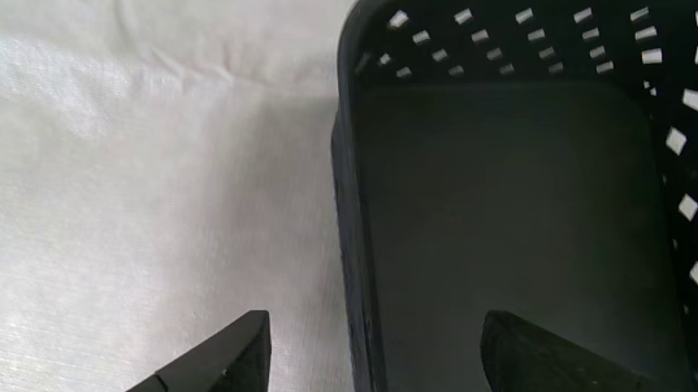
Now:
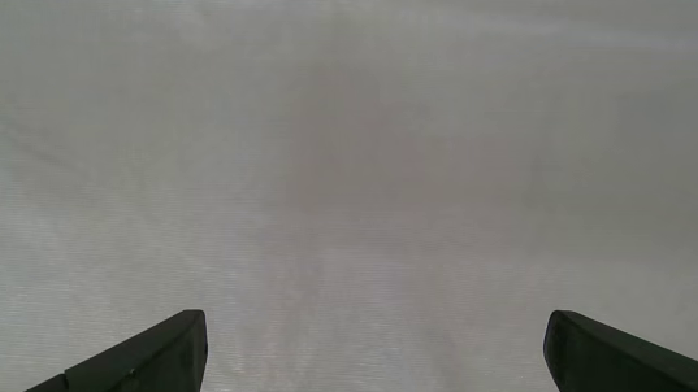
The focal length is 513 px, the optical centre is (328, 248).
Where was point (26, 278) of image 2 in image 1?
out of view
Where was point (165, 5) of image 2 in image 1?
[45, 82]
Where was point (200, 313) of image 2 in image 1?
on the gripper
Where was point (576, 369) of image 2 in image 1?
on the gripper
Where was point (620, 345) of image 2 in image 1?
on the gripper
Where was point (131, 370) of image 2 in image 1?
on the gripper
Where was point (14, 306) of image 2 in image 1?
out of view
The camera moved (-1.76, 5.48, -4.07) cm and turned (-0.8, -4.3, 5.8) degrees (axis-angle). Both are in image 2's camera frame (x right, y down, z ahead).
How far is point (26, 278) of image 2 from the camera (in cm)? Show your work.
Same point in image 1: out of view, so can't triangulate
Estimated depth ≈ 20.0 cm
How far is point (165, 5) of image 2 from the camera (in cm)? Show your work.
Same point in image 1: (45, 82)
Lens distortion: small
With the camera's turn undone = (45, 82) rotated by (0.8, 4.3, -5.8) degrees = (77, 107)
Parallax in y = 107 − 5 = 102 px
Pixels from centre = 107 − 248 = -141 px
Depth = (focal length × move down − pixels from centre × move ahead) / parallax = (513 × 5.48 − (-141) × (-4.07)) / 102 = (2811.24 − 573.87) / 102 = 2237.37 / 102 = 21.9 cm
